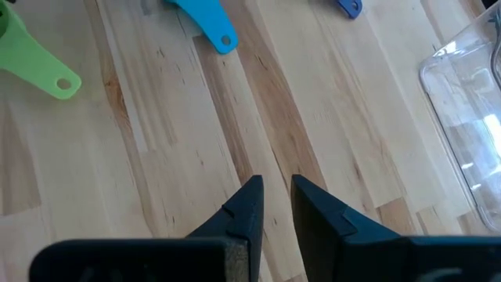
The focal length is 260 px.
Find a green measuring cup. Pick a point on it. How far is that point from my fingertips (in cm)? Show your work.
Where the fingertips would meet: at (278, 185), depth ~ 10.9 cm
Green measuring cup: at (27, 59), depth ~ 23.2 cm
Forward = object depth - fingertip depth = 23.2 - 10.9 = 12.3 cm
Right of the fingertips ~ -22.0 cm
Down from the fingertips ~ -9.4 cm
Straight-line distance = sqrt(forward**2 + right**2 + down**2) = sqrt(12.3**2 + (-22.0)**2 + (-9.4)**2) = 26.9 cm
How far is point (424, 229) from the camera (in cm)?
28.3
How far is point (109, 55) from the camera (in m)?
0.273
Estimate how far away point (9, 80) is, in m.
0.254
